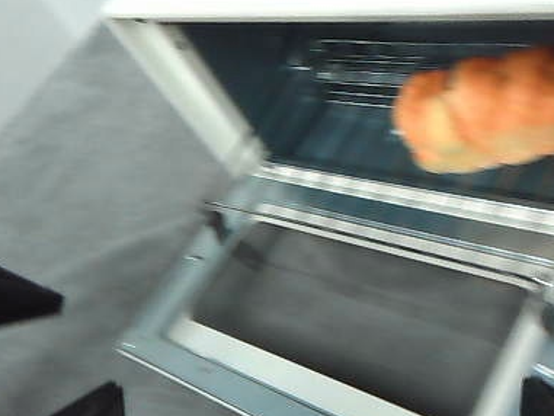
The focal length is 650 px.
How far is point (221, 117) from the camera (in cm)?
46.5
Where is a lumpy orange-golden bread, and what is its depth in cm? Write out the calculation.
Pixel: (511, 108)
Edge pixels: (481, 58), (498, 164)
Apparent span = sqrt((498 - 481)^2 + (164 - 58)^2) = 107 px
Actual span: about 5.6 cm
Depth = focal length * actual span / apparent span = 650 * 5.6 / 107 = 34.0 cm
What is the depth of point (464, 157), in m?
0.35
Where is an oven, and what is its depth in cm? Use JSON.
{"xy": [365, 297], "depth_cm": 44.7}
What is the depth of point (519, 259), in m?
0.39
